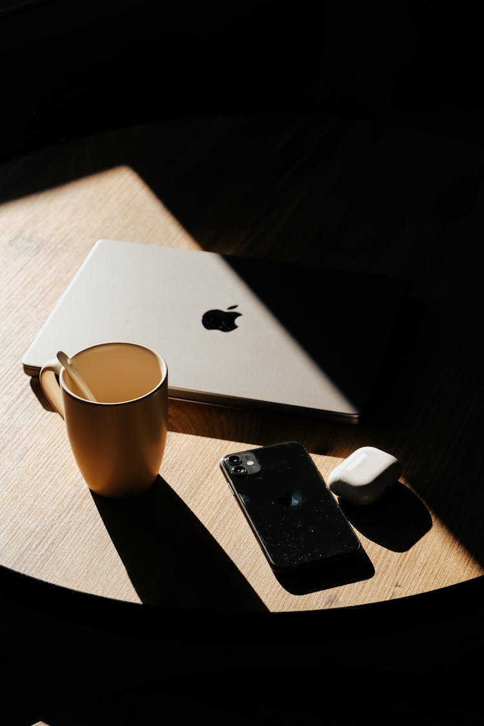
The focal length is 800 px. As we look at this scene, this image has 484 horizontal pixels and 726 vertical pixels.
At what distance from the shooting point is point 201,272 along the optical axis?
3.57 feet

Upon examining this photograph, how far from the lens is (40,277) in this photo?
113 centimetres

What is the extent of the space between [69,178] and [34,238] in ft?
0.63

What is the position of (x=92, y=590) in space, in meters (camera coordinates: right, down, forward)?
(-0.14, 0.21, 0.72)

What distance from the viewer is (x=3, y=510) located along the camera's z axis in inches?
31.7

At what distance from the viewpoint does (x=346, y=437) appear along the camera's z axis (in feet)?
2.92

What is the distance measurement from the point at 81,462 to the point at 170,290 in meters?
0.34

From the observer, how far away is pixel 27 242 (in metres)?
1.20

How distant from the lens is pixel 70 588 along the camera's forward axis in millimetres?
726

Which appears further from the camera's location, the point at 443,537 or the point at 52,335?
the point at 52,335

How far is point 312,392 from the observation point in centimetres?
92

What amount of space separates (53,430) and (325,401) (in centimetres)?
31

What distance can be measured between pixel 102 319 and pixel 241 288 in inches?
7.3

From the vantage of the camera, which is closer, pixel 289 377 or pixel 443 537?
pixel 443 537

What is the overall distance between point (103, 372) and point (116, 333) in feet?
0.66

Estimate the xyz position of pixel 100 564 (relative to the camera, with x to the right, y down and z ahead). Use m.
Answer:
(-0.13, 0.19, 0.75)

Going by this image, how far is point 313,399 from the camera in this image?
906mm

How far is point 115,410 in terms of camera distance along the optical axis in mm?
730

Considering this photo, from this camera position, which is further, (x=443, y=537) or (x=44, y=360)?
(x=44, y=360)

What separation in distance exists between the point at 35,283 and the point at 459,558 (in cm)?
68

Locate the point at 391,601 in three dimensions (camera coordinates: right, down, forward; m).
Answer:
(0.13, 0.21, 0.71)
